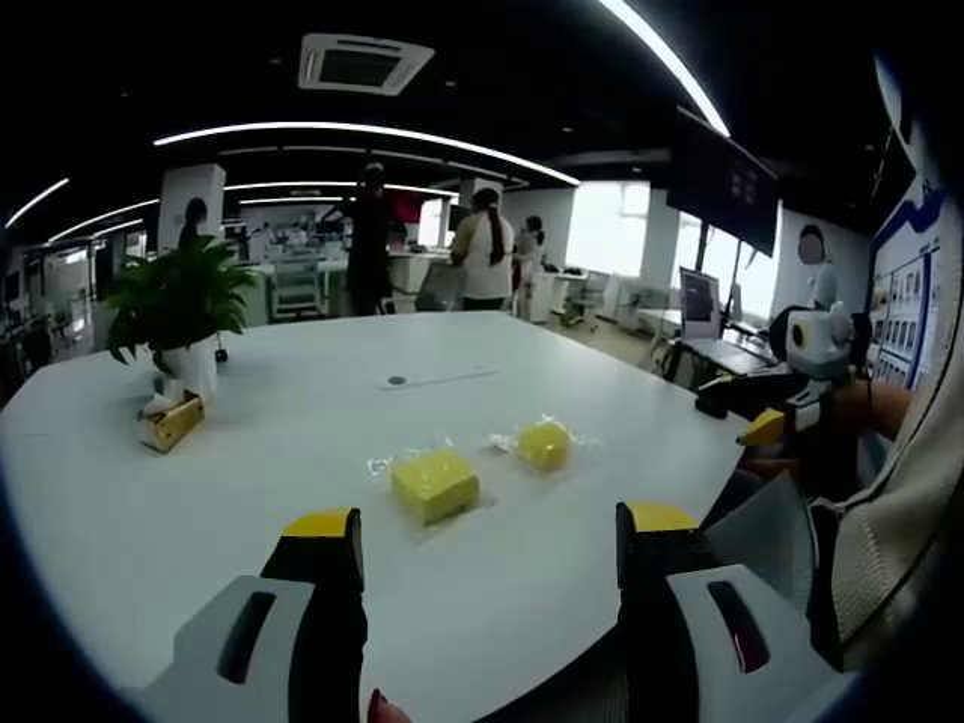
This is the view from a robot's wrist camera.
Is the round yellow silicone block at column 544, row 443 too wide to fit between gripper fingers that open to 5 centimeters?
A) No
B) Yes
B
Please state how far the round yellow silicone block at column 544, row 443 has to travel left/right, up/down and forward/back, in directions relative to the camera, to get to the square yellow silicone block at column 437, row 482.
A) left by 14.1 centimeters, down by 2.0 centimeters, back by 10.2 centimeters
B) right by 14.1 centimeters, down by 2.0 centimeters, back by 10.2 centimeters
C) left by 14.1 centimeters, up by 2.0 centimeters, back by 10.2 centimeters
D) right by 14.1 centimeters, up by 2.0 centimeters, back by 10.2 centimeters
A
